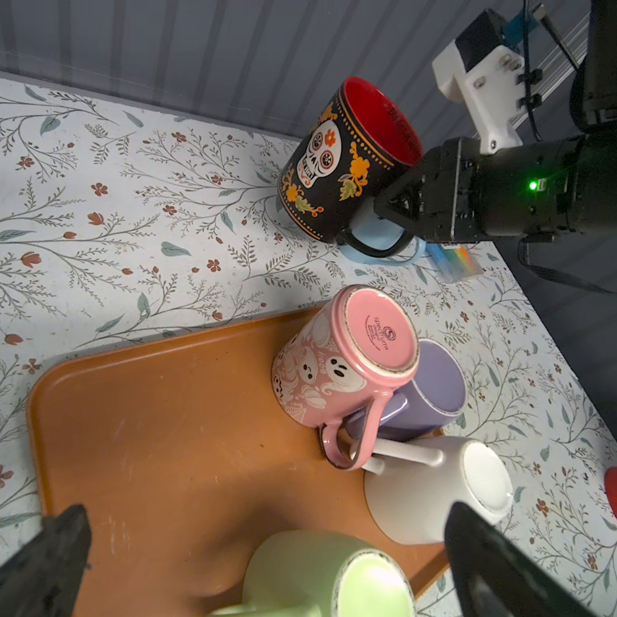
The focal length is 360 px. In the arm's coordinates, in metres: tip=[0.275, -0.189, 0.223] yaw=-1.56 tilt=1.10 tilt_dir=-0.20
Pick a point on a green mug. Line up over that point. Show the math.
Green mug: at (325, 588)
Where the gripper would land: (152, 560)
Offset right in the image ≈ 0.083 m
Offset up in the image ≈ -0.015 m
Image right, in the arm's axes = (cos(yaw), sin(yaw)) = (cos(-1.56), sin(-1.56)) = (0.011, -1.000)
Image up, in the arm's axes = (-sin(yaw), cos(yaw)) = (1.000, 0.011)
Move = offset right × image right + offset up × image up = 0.083 × (0.011, -1.000) + (-0.015) × (1.000, 0.011) = (-0.014, -0.083) m
Target = tip + move = (0.275, -0.189) + (-0.014, -0.083) = (0.261, -0.272) m
Length of the move = √((-0.014)² + (-0.083)²) = 0.084 m
Lined up before the move (within 0.02 m)? 0.084 ≥ 0.02, so no
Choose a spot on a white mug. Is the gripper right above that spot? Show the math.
White mug: at (431, 473)
Where the gripper would land: (152, 560)
Offset right in the image ≈ 0.200 m
Offset up in the image ≈ 0.055 m
Image right, in the arm's axes = (cos(yaw), sin(yaw)) = (cos(-1.56), sin(-1.56)) = (0.011, -1.000)
Image up, in the arm's axes = (-sin(yaw), cos(yaw)) = (1.000, 0.011)
Move = offset right × image right + offset up × image up = 0.200 × (0.011, -1.000) + 0.055 × (1.000, 0.011) = (0.057, -0.199) m
Target = tip + move = (0.275, -0.189) + (0.057, -0.199) = (0.332, -0.388) m
Length of the move = √(0.057² + (-0.199)²) = 0.207 m
Lined up (within 0.02 m)? 0.207 ≥ 0.02, so no
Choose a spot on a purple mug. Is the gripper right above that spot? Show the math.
Purple mug: at (427, 402)
Where the gripper would land: (152, 560)
Offset right in the image ≈ 0.203 m
Offset up in the image ≈ 0.108 m
Image right, in the arm's axes = (cos(yaw), sin(yaw)) = (cos(-1.56), sin(-1.56)) = (0.011, -1.000)
Image up, in the arm's axes = (-sin(yaw), cos(yaw)) = (1.000, 0.011)
Move = offset right × image right + offset up × image up = 0.203 × (0.011, -1.000) + 0.108 × (1.000, 0.011) = (0.110, -0.202) m
Target = tip + move = (0.275, -0.189) + (0.110, -0.202) = (0.385, -0.391) m
Length of the move = √(0.110² + (-0.202)²) = 0.230 m
Lined up (within 0.02 m)? 0.230 ≥ 0.02, so no
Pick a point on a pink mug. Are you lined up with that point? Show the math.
Pink mug: at (349, 357)
Where the gripper would land: (152, 560)
Offset right in the image ≈ 0.106 m
Offset up in the image ≈ 0.115 m
Image right, in the arm's axes = (cos(yaw), sin(yaw)) = (cos(-1.56), sin(-1.56)) = (0.011, -1.000)
Image up, in the arm's axes = (-sin(yaw), cos(yaw)) = (1.000, 0.011)
Move = offset right × image right + offset up × image up = 0.106 × (0.011, -1.000) + 0.115 × (1.000, 0.011) = (0.116, -0.105) m
Target = tip + move = (0.275, -0.189) + (0.116, -0.105) = (0.391, -0.294) m
Length of the move = √(0.116² + (-0.105)²) = 0.156 m
Lined up (within 0.02 m)? 0.156 ≥ 0.02, so no
